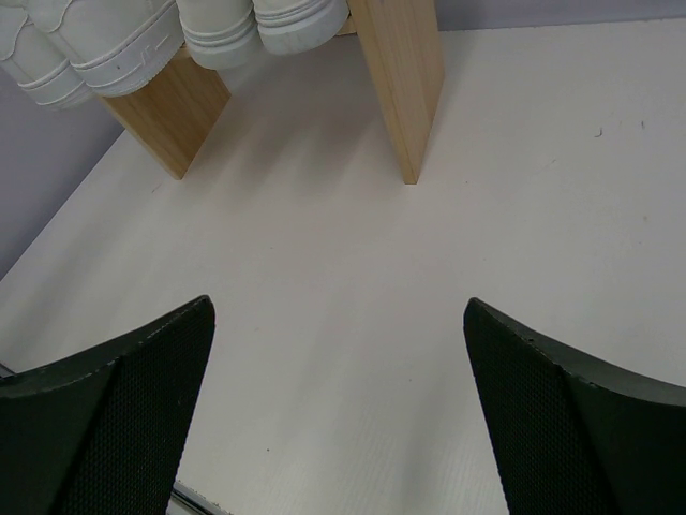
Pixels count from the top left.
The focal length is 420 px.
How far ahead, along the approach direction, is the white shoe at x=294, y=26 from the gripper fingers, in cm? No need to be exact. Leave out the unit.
26
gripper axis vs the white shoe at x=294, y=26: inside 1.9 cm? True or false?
false
